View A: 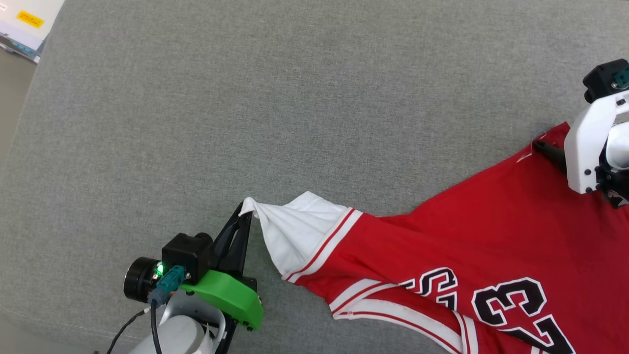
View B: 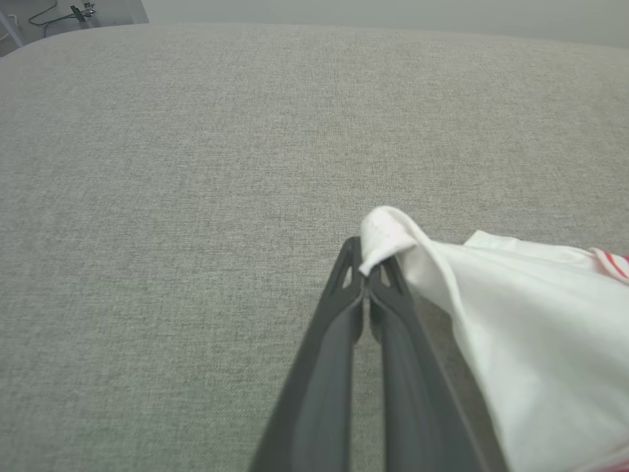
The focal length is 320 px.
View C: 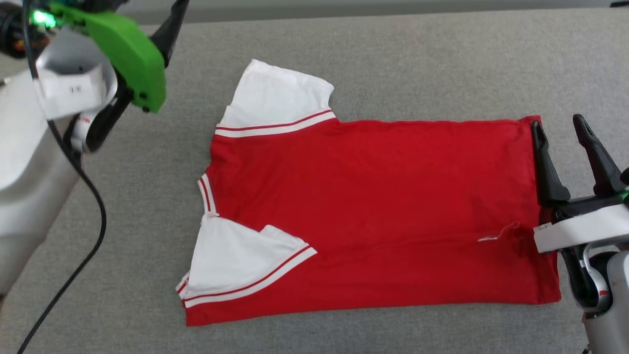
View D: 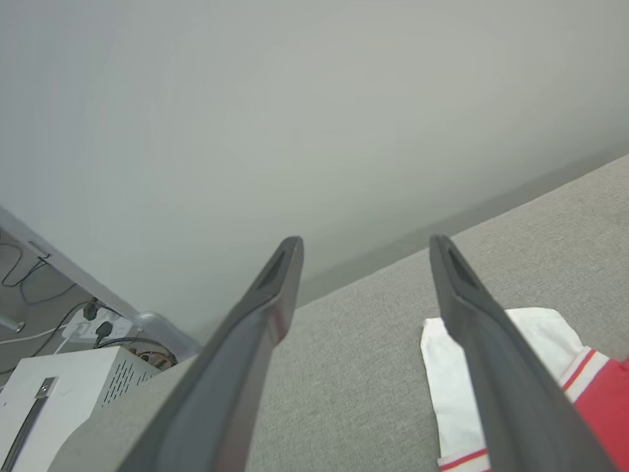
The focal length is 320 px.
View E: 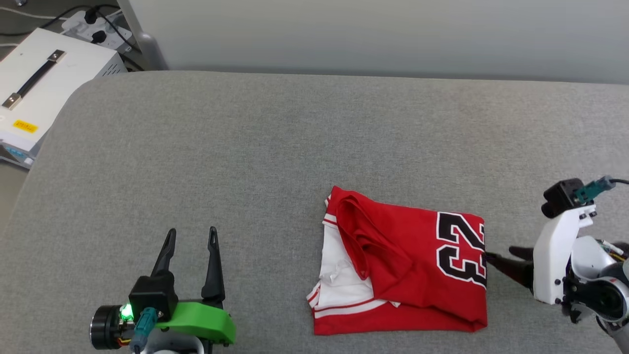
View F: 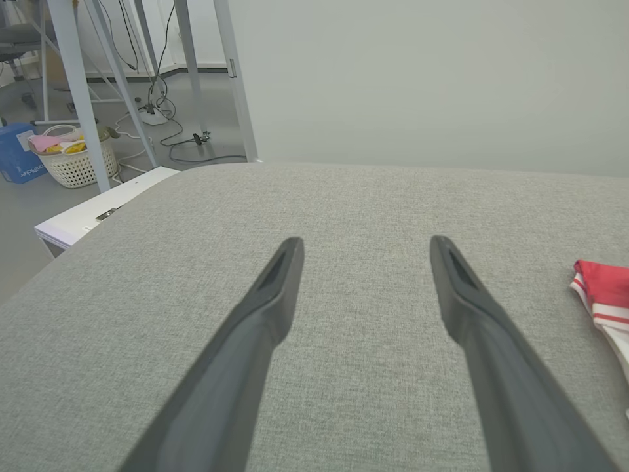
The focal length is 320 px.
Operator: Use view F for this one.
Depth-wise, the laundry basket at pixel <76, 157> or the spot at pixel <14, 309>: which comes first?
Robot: Going with the spot at pixel <14, 309>.
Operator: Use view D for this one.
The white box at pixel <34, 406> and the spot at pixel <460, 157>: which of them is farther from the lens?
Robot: Farther: the white box at pixel <34, 406>
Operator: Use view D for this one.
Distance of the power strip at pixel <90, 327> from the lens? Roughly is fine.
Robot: Roughly 961 millimeters from the viewpoint.
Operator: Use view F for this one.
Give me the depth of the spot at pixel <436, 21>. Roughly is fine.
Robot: Somewhere near 496 millimeters.
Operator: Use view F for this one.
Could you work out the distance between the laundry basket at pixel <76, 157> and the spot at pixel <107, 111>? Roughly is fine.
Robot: That's roughly 1173 millimeters.
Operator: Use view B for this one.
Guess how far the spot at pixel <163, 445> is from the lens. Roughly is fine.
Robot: Maybe 124 millimeters.
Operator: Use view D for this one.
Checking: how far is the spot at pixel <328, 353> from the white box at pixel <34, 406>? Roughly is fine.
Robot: My estimate is 663 millimeters.
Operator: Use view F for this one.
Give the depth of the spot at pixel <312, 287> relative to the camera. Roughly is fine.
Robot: I'd say 253 millimeters.
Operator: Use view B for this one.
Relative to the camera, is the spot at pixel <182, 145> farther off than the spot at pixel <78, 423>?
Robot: Yes.
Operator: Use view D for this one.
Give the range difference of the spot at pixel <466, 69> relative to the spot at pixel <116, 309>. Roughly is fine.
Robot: Depth difference is -166 millimeters.
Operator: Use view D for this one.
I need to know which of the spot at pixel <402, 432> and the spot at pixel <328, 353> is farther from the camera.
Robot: The spot at pixel <328, 353> lies farther out.
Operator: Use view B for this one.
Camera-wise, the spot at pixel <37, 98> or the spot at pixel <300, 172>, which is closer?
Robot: That's the spot at pixel <300, 172>.
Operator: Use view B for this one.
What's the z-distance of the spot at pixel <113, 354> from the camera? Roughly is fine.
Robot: 141 millimeters.
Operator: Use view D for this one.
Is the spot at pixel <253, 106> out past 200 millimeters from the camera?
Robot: Yes.
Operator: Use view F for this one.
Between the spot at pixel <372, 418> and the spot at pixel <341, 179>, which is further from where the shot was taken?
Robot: The spot at pixel <341, 179> lies farther out.
